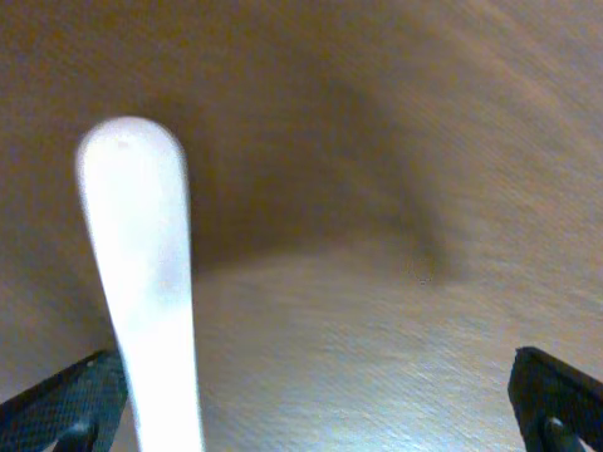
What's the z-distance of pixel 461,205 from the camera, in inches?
4 in.
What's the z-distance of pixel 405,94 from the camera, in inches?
4 in.
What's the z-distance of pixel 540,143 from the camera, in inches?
4 in.
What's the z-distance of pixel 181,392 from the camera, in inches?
4 in.
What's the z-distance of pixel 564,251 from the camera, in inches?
5 in.
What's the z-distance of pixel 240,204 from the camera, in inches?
4 in.
